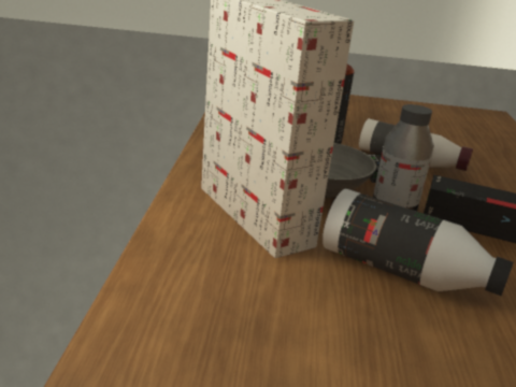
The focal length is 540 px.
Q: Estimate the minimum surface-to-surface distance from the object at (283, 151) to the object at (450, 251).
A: 1.0cm
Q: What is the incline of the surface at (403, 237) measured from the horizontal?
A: 52 degrees
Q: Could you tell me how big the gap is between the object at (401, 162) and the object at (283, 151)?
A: 10.8cm
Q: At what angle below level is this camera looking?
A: 27 degrees
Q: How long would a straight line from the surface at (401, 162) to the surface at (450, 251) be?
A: 14.2cm
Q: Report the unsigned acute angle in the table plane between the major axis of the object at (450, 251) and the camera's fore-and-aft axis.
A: 62 degrees
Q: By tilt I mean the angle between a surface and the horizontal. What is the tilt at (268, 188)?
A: 90 degrees
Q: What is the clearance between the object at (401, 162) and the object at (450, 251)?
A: 6.4cm
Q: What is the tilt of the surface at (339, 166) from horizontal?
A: 47 degrees
